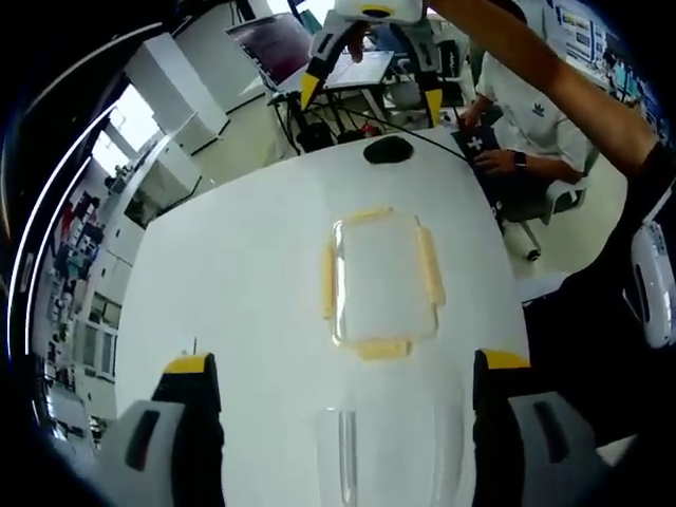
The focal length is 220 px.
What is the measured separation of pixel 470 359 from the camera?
0.220 meters

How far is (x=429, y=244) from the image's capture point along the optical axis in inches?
11.90

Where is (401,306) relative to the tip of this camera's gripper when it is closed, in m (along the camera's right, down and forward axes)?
(0.079, 0.021, 0.154)

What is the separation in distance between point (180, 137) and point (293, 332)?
168.71 inches

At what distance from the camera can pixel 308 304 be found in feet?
1.053

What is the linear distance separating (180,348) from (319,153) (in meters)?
0.553

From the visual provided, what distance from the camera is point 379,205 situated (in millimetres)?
367

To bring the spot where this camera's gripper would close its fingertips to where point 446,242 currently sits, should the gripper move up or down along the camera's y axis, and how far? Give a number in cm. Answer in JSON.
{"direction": "up", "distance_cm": 6.5}

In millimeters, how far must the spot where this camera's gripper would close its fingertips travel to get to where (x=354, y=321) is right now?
170

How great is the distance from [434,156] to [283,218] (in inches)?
12.73

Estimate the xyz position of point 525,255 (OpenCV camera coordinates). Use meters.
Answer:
(0.937, 0.014, 0.864)

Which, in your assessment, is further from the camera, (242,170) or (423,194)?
(242,170)

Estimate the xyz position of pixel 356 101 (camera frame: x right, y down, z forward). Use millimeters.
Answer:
(143, -1640, 2030)

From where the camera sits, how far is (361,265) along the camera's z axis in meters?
0.324

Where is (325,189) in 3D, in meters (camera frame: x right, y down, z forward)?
(-0.034, -0.123, 0.424)

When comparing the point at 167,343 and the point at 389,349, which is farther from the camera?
the point at 167,343

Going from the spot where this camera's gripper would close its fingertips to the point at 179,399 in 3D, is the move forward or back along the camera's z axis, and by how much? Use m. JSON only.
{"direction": "back", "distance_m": 0.072}

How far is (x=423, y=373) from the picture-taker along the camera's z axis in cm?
23.2

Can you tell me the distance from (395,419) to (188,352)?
0.407m

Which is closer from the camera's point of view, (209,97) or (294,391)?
(294,391)

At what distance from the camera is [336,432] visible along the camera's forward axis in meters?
0.221

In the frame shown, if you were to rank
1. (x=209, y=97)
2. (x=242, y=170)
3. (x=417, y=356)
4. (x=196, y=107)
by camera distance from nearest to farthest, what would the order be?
(x=417, y=356), (x=242, y=170), (x=196, y=107), (x=209, y=97)

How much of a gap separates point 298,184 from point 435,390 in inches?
17.66

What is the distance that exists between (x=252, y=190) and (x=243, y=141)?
256.9cm

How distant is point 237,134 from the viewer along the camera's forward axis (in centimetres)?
268.2

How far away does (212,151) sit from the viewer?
2721 mm

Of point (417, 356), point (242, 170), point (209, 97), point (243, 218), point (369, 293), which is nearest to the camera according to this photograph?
point (417, 356)
